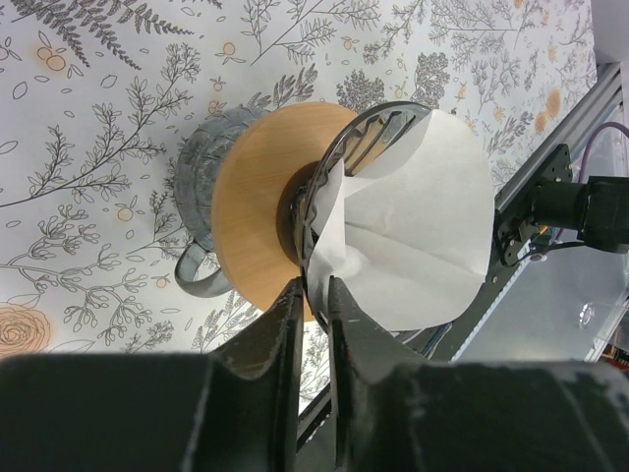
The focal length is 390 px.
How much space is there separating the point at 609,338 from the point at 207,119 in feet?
3.254

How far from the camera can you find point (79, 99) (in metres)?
0.225

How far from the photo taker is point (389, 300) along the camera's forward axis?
0.163m

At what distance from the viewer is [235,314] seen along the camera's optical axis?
0.313 meters

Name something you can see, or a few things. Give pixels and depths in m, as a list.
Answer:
- dripper [260,210]: 0.191 m
- white coffee filter [418,221]: 0.170 m

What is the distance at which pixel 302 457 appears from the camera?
1.267ft

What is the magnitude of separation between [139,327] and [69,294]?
51mm

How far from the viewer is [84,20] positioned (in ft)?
0.719

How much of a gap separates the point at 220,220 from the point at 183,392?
15.4cm

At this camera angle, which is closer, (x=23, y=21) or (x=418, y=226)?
(x=418, y=226)

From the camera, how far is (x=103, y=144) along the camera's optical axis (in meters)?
0.237

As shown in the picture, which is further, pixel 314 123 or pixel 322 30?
pixel 322 30

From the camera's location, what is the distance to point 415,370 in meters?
0.035

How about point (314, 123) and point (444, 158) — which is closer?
point (444, 158)

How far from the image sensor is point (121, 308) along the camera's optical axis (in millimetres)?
262

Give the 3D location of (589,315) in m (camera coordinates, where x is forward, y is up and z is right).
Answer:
(0.771, -0.158, 0.544)

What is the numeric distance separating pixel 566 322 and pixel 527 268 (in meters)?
0.223

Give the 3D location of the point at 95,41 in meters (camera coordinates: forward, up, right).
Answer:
(0.224, 0.115, -0.132)
